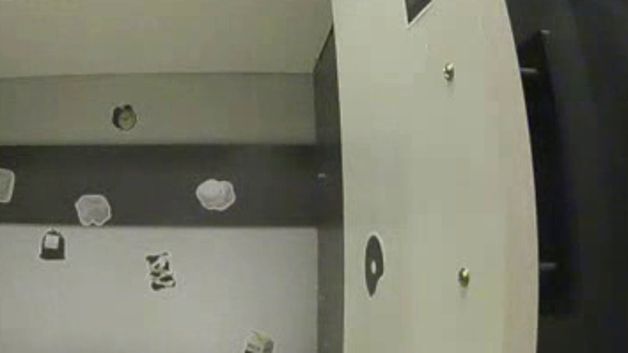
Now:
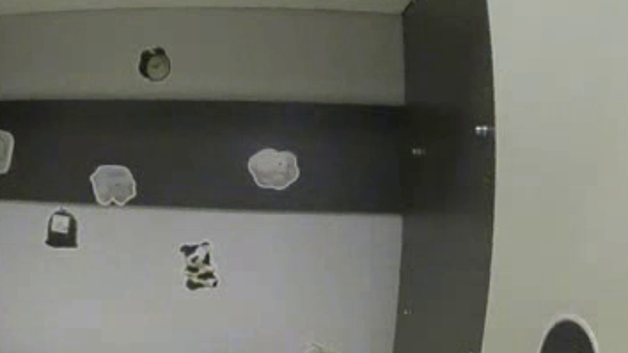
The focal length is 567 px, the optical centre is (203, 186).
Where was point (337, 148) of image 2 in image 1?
[265, 177]
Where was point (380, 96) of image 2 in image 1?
[296, 137]
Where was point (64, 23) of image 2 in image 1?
[54, 86]
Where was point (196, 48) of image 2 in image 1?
[156, 104]
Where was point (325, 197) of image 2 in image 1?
[257, 216]
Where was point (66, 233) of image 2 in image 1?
[56, 248]
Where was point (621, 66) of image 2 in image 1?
[385, 90]
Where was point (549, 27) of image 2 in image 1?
[362, 74]
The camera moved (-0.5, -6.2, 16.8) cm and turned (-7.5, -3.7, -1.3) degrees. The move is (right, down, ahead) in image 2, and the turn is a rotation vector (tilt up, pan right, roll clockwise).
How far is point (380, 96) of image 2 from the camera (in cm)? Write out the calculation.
In image 1: (296, 137)
Lens distortion: too large to triangulate
Depth ≈ 53.7 cm
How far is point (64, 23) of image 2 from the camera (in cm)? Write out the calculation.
In image 1: (54, 86)
Lens distortion: too large to triangulate
Depth ≈ 57.0 cm
